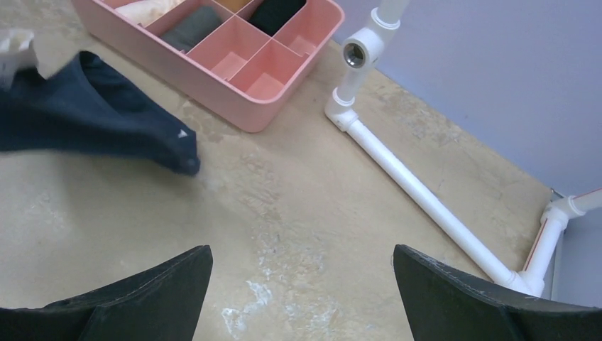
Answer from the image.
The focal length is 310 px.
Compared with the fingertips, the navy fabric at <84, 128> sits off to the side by 20 cm to the left.
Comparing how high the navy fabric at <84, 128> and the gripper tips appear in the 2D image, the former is higher.
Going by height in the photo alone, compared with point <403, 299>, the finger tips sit higher.
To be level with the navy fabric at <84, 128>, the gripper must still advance 15 cm.
